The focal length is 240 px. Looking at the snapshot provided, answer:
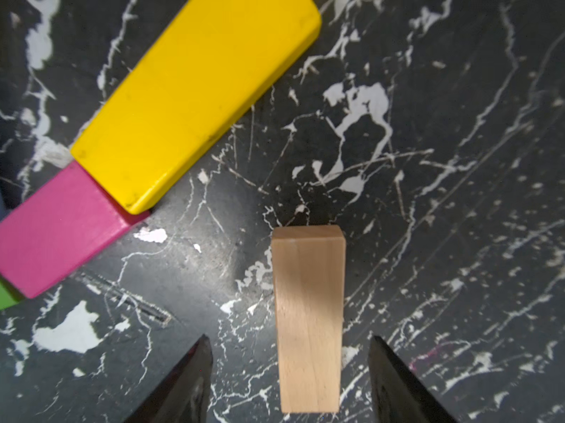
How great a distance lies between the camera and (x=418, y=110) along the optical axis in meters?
0.090

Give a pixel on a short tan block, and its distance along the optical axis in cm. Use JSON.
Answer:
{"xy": [308, 319], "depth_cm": 10.2}

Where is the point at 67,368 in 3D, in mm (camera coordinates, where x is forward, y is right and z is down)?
(136, -119, 82)

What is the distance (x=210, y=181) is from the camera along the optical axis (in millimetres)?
102

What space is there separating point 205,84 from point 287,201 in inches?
1.97

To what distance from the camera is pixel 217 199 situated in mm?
104

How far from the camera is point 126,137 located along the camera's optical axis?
0.271 ft

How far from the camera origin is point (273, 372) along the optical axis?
0.428 feet

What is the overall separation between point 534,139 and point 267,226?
11.2 cm

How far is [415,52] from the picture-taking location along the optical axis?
84mm

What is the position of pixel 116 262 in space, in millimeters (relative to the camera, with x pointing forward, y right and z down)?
(115, -78, 22)

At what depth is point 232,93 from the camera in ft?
0.252

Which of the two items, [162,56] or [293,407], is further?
[293,407]

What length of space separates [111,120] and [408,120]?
0.107 m

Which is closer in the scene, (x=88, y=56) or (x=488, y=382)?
(x=88, y=56)

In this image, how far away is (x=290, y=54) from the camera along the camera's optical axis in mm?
75

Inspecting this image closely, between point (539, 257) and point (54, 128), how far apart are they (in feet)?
0.705

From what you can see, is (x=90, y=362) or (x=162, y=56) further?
(x=90, y=362)
